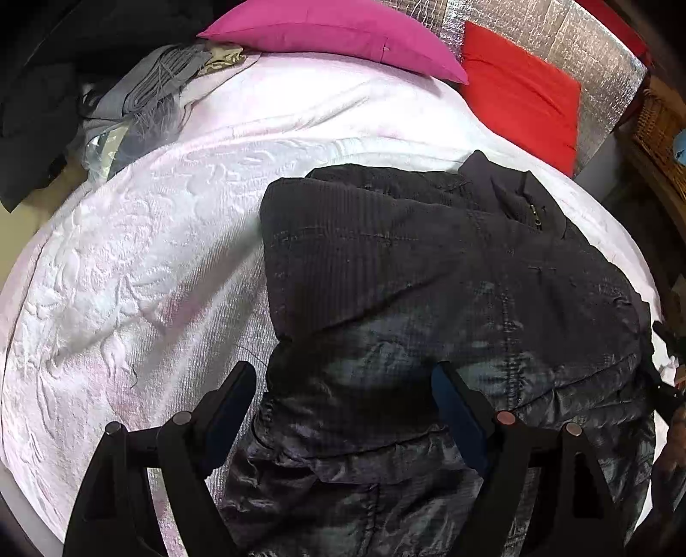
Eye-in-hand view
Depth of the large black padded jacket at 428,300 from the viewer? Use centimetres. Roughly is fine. Depth: 13cm.
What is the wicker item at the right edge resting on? The wicker item is on a wooden surface.
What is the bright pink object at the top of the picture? A pink cushion
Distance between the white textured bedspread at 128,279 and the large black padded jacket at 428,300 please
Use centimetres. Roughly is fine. It comes to 23cm.
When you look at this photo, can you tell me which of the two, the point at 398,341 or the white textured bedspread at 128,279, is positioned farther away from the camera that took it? The white textured bedspread at 128,279 is farther.
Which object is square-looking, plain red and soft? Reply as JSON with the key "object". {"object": "red cushion"}
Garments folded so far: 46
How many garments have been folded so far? 46 garments
